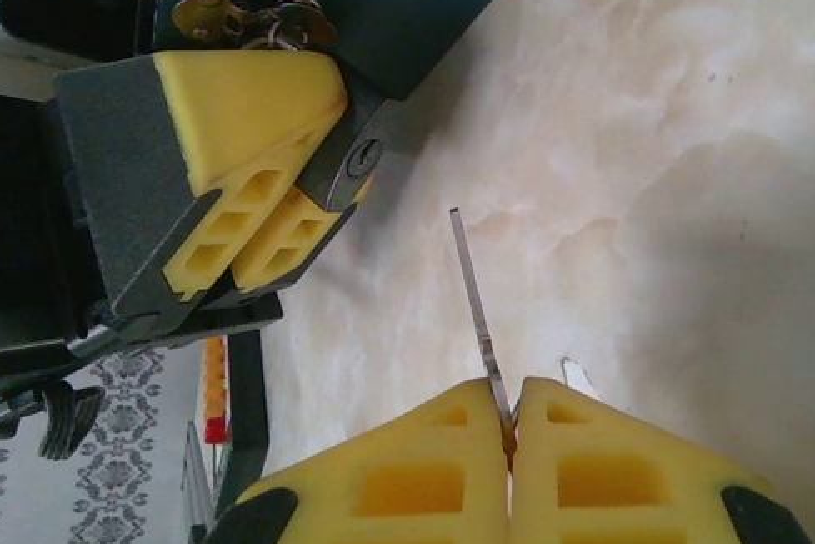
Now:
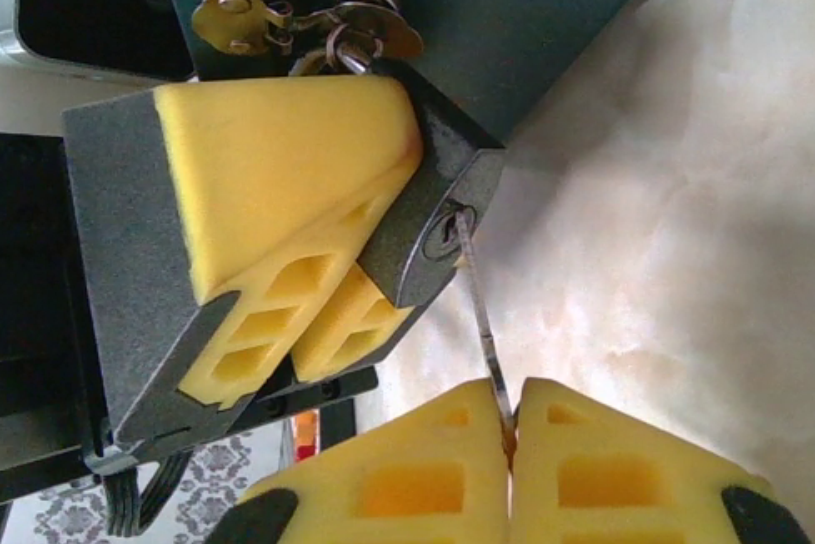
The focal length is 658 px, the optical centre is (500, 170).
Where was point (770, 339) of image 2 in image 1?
[563, 172]
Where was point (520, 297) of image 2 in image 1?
[407, 214]
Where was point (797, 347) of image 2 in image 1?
[576, 171]
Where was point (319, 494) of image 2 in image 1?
on the gripper
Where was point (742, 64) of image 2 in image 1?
out of view
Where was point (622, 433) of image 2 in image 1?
on the gripper
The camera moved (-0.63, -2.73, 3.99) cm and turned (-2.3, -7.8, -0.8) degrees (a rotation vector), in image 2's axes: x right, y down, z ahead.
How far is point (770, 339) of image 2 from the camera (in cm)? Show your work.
Same point in image 1: (563, 172)
Lens distortion: small
Corrected for the turn = (563, 172) rotated by (2.3, 7.8, 0.8) degrees = (655, 147)
Parallax in y = 147 - 339 = -192 px
Pixels from centre = 147 - 170 = -23 px
Depth = (focal length · move down - pixels from centre · move ahead) / parallax = (658 · (-2.73) - (-23) · 3.99) / (-192) = (-1796.34 - (-91.77)) / (-192) = -1704.57 / (-192) = 8.9 cm
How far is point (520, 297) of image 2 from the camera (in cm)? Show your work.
Same point in image 1: (407, 214)
Lens distortion: small
Corrected for the turn = (407, 214) rotated by (2.3, 7.8, 0.8) degrees = (497, 187)
Parallax in y = 187 - 297 = -110 px
Pixels from centre = 187 - 170 = 17 px
Depth = (focal length · move down - pixels from centre · move ahead) / parallax = (658 · (-2.73) - 17 · 3.99) / (-110) = (-1796.34 - 67.83) / (-110) = -1864.17 / (-110) = 16.9 cm
